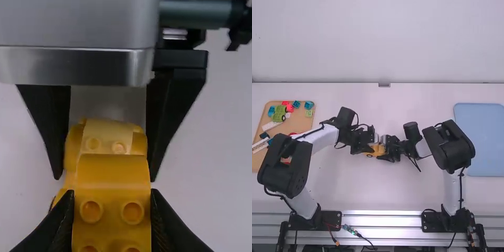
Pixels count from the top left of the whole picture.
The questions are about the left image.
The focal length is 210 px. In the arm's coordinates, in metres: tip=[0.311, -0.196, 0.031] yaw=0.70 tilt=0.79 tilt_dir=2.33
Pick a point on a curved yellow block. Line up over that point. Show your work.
Curved yellow block: at (113, 173)
Going straight down, the gripper lands at: (108, 202)
Error right in the picture ≈ 0.002 m
Error up in the picture ≈ 0.012 m
Picture right, in the arm's axes = (cos(yaw), sin(yaw)) = (cos(0.70), sin(0.70)) = (0.765, 0.644)
Picture up, in the arm's axes = (-sin(yaw), cos(yaw)) = (-0.644, 0.765)
Move = error right · picture right + error up · picture up = 0.002 · (0.765, 0.644) + 0.012 · (-0.644, 0.765) = (-0.006, 0.010) m
New position = tip + move = (0.311, -0.196) + (-0.006, 0.010) = (0.305, -0.186) m
Length of the move = √((-0.006)² + 0.010²) = 0.012 m
Already lined up (within 0.02 m)? 0.012 < 0.02, so yes
